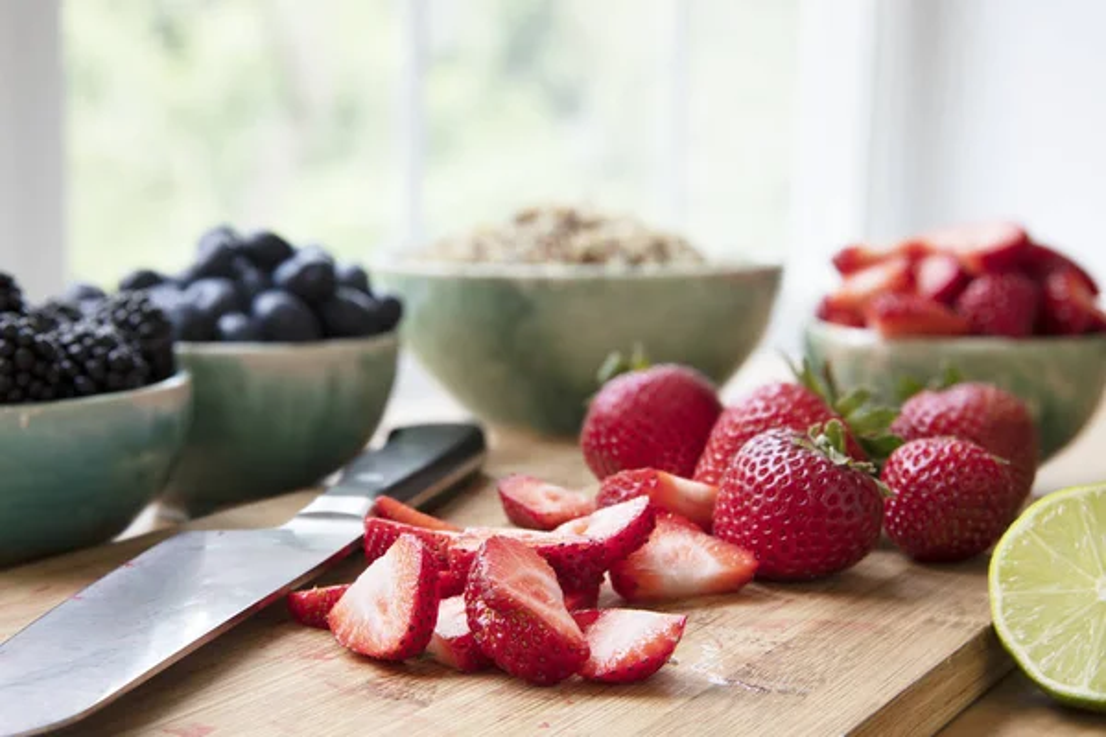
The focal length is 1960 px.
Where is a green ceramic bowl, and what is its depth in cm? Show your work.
Position in the image: (570, 328)
Edges: (404, 336), (769, 314)
Apparent size = sqrt((769 - 404)^2 + (336 - 314)^2) = 366 px
True size: about 12.1 cm
Depth = focal length * true size / apparent size = 1960 * 12.1 / 366 = 64.8 cm
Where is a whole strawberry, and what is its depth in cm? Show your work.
Position in the image: (799, 503)
Edges: (721, 485), (880, 526)
Apparent size = sqrt((880 - 721)^2 + (526 - 485)^2) = 164 px
True size: about 3.8 cm
Depth = focal length * true size / apparent size = 1960 * 3.8 / 164 = 45.4 cm
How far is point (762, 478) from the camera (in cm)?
45.4
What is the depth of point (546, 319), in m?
0.641
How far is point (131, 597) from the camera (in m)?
0.422
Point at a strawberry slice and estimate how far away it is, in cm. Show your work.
Position in the image: (522, 614)
Edges: (483, 544), (561, 680)
Apparent size = sqrt((561 - 483)^2 + (680 - 544)^2) = 157 px
True size: about 3.2 cm
Depth = focal length * true size / apparent size = 1960 * 3.2 / 157 = 39.9 cm
